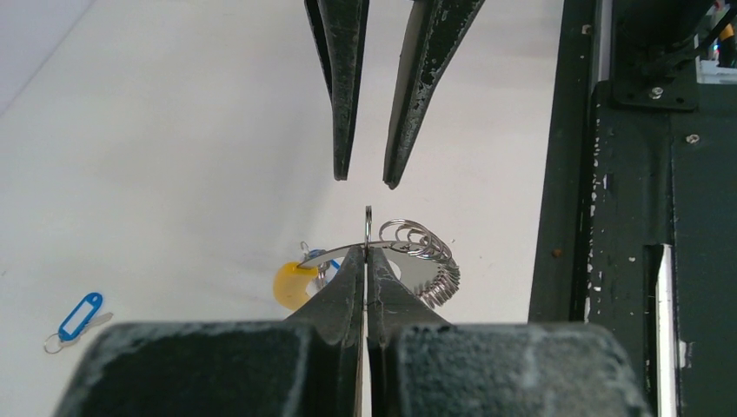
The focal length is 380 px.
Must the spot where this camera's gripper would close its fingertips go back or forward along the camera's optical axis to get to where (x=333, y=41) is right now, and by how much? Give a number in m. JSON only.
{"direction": "back", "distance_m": 0.041}

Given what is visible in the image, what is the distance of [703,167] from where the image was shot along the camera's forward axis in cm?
31.6

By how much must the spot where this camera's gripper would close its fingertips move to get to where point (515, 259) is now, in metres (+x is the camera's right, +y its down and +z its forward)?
(0.124, 0.023, 0.165)

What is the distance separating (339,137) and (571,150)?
31.4cm

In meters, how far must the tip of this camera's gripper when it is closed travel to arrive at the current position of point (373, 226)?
0.200

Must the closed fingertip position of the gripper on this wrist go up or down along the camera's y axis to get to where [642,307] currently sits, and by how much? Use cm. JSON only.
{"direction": "down", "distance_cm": 5.5}

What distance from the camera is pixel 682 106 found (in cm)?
33.7

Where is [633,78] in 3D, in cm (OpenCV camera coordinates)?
(25.2, -12.8, 35.7)

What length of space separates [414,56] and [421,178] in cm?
25.4

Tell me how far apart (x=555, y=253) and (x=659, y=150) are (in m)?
0.133

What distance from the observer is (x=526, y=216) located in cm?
33.0

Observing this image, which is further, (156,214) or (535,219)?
(156,214)

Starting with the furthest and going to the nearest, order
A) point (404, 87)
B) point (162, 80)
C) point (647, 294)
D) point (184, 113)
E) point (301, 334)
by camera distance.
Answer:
point (162, 80) → point (184, 113) → point (647, 294) → point (404, 87) → point (301, 334)

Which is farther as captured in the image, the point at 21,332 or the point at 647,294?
the point at 21,332

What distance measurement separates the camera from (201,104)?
1.504 feet

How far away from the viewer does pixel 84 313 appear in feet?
1.180

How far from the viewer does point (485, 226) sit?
332mm

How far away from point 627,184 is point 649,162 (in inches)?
1.21

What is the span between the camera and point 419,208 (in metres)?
0.349

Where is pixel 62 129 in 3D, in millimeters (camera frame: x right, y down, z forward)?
(-401, -106, 481)

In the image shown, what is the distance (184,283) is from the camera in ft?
1.174

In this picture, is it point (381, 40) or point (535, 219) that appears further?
point (381, 40)

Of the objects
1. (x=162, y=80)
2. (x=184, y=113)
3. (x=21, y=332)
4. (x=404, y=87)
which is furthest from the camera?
(x=162, y=80)

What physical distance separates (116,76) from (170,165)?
199 millimetres

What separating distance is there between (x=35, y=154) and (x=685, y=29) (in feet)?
2.397

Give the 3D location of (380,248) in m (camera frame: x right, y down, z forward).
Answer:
(0.004, 0.015, 0.152)

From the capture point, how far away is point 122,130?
46.2 centimetres
